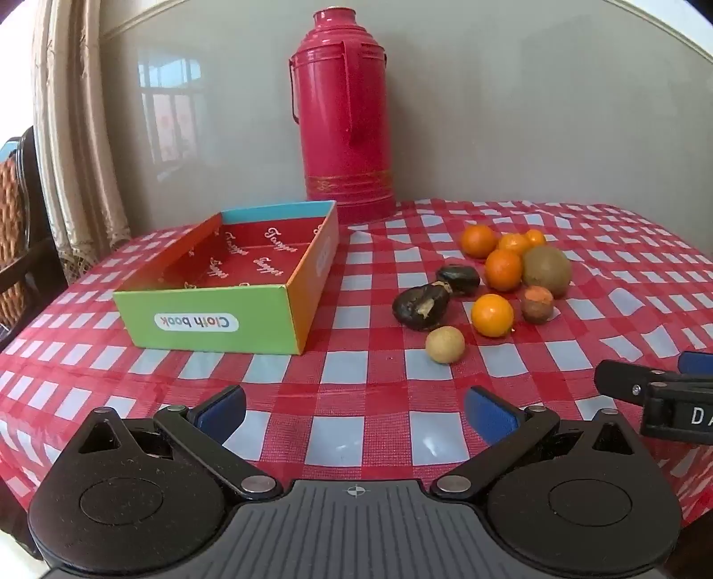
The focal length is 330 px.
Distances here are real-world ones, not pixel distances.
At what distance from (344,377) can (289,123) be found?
53.6cm

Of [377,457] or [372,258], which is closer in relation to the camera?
[377,457]

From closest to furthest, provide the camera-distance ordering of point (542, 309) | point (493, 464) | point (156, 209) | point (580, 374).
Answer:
point (493, 464), point (580, 374), point (542, 309), point (156, 209)

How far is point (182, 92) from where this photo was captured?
0.514 metres

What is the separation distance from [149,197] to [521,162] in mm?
811

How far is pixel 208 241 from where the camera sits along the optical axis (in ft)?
1.294

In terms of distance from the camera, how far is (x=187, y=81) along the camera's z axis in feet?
1.651

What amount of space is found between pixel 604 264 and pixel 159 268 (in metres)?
0.516

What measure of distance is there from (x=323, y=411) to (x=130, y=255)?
0.514 meters

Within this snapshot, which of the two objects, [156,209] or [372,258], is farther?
[156,209]

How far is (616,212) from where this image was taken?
0.537m

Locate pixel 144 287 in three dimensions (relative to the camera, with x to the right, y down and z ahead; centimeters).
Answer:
(-20.1, -2.0, 27.0)

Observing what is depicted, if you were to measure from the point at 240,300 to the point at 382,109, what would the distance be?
1.281 ft

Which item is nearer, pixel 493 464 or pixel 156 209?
pixel 493 464

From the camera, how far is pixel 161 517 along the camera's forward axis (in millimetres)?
44

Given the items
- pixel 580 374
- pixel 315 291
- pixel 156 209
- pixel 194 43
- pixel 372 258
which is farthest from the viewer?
pixel 156 209

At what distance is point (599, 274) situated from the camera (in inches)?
11.85

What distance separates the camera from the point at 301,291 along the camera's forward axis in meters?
0.241

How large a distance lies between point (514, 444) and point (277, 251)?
386 mm

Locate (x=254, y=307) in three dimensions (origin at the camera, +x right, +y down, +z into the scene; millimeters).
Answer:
(-68, -1, 214)

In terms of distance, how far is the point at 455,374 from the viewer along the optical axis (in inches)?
8.24

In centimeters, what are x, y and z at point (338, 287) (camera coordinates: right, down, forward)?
(-1.8, -2.1, 32.7)

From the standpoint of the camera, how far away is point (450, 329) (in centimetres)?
21.3
